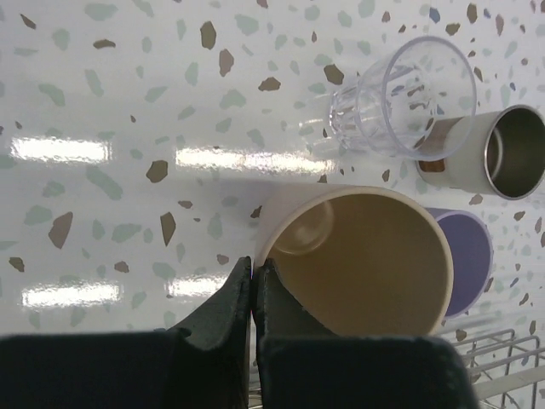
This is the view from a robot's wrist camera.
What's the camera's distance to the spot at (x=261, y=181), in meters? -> 0.285
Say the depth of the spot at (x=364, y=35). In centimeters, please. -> 30.1
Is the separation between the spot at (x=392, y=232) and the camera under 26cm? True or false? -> true
